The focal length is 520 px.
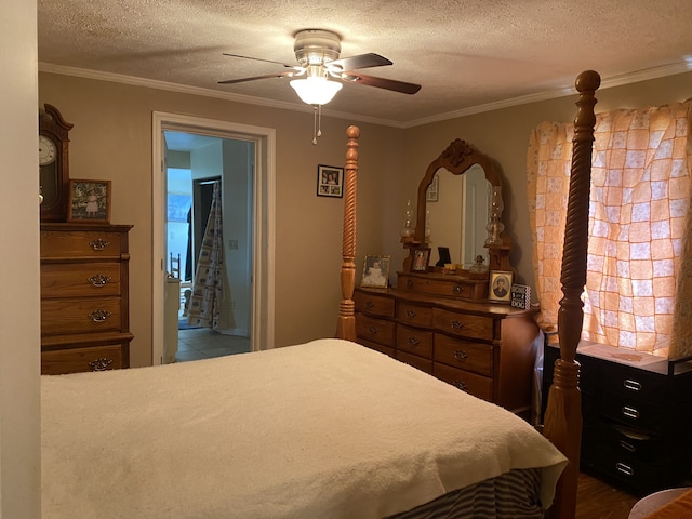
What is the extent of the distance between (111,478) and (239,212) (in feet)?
15.5

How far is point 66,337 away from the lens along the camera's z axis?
2.96 m

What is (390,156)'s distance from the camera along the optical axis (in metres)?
4.82

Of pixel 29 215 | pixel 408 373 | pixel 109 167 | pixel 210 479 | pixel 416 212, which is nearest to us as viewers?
pixel 29 215

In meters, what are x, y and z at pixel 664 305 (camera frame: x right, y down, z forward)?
(1.80, 0.26, 2.94)

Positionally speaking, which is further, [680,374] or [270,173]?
[270,173]

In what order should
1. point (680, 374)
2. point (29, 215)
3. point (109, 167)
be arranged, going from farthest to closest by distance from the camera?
point (109, 167) > point (680, 374) > point (29, 215)

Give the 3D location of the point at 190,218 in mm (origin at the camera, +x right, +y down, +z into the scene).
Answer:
(-2233, -583, 7484)

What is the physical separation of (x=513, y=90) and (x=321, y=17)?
1758 millimetres

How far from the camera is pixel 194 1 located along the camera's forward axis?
2.21 meters

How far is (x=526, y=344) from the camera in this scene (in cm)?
353

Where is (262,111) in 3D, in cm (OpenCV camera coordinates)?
(-65, -115, 405)

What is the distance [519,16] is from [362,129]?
2.40 meters

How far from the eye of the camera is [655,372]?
8.77 ft

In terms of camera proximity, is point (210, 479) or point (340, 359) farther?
point (340, 359)

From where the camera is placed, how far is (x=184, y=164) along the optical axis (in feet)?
24.0

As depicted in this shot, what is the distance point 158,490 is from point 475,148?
352 cm

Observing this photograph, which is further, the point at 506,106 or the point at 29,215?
the point at 506,106

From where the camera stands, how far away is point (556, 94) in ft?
11.7

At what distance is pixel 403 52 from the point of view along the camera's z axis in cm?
284

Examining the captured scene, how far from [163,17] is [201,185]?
4524mm

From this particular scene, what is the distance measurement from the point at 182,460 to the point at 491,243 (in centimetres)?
296

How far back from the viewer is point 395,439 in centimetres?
156
